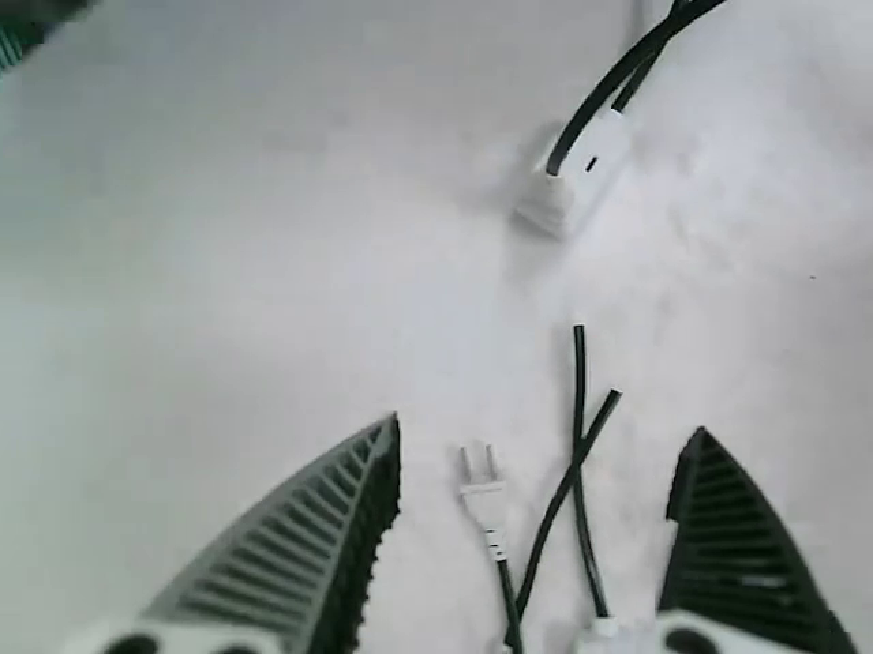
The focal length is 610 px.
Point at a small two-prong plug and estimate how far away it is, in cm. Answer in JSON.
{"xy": [483, 489], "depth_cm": 28.8}
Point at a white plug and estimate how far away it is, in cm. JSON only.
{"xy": [559, 203], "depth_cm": 28.0}
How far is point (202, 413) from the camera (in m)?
0.321
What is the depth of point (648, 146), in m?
0.272
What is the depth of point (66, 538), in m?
0.342
